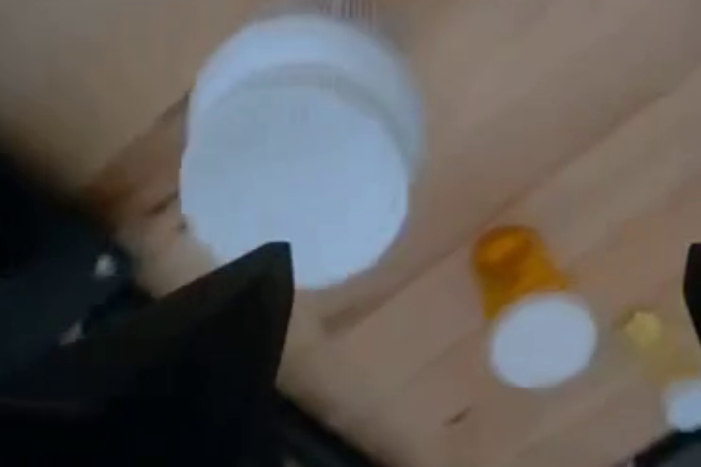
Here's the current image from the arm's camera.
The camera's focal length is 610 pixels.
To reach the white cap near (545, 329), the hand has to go right.
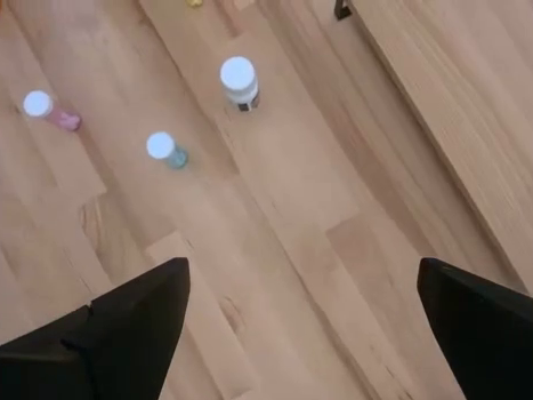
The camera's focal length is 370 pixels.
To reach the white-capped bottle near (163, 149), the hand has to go left.
